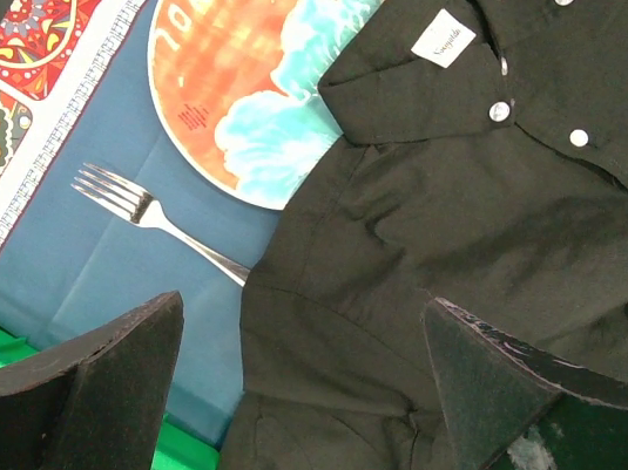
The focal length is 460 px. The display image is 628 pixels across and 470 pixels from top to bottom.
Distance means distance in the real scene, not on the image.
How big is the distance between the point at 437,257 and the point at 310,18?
0.189 m

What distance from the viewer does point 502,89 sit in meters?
0.281

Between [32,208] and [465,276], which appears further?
[32,208]

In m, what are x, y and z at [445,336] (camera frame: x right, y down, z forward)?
(0.037, 0.029, 0.127)

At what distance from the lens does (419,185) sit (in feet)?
0.972

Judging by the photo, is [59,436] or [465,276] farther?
[465,276]

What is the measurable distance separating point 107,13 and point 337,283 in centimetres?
26.9

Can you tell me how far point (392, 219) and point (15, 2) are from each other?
1.103 feet

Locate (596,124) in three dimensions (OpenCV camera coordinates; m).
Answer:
(0.189, -0.074, 0.307)

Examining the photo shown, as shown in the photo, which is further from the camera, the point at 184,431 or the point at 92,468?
the point at 184,431

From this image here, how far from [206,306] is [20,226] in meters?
0.161

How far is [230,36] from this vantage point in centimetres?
32.8

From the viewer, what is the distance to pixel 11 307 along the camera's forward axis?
34.9cm

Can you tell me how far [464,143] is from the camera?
0.296 meters

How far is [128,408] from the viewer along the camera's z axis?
104 millimetres

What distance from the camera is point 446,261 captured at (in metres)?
0.293

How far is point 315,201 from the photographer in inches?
11.73

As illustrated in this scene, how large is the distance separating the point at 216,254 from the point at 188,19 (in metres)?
0.168

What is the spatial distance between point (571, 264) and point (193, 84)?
0.892 ft

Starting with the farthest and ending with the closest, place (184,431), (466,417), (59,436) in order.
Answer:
(184,431) → (466,417) → (59,436)

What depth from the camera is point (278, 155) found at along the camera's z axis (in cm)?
32.0

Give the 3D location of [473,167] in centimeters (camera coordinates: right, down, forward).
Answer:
(10.4, -4.4, 29.9)

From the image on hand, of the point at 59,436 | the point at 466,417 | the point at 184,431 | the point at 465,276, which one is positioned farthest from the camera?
the point at 184,431
